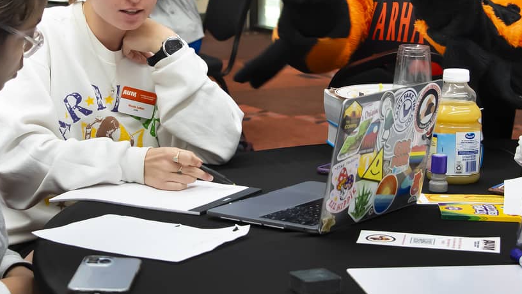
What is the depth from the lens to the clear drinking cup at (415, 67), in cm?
188.6
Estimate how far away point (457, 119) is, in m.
1.72
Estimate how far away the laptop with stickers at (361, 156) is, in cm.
149.2
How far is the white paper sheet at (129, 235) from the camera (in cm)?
143.5
